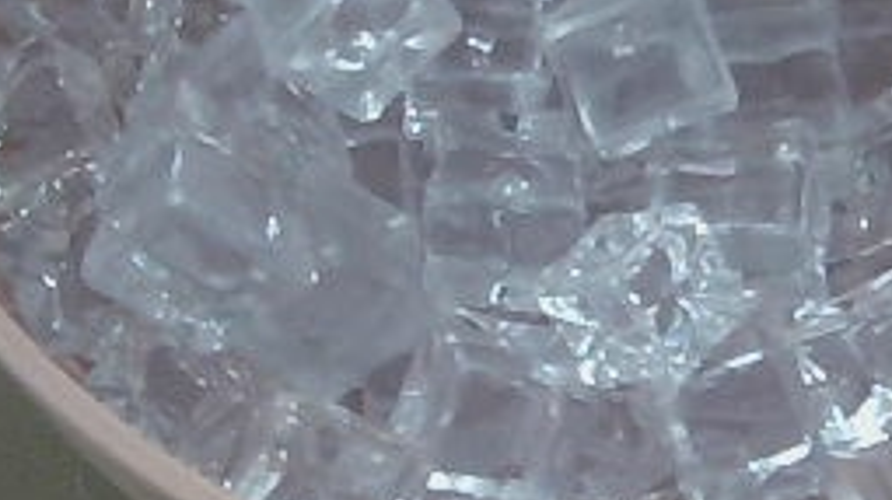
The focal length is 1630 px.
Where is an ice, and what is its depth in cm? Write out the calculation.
Location: (627, 43)
Opposite edges: (567, 88), (707, 25)
Size in the image = sqrt((707 - 567)^2 + (88 - 25)^2) = 154 px
Real size: about 2.3 cm
Distance = focal length * real size / size in the image = 1630 * 2.3 / 154 = 24.3 cm
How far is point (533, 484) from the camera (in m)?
0.21
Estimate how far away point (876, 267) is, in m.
0.23
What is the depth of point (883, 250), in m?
0.24
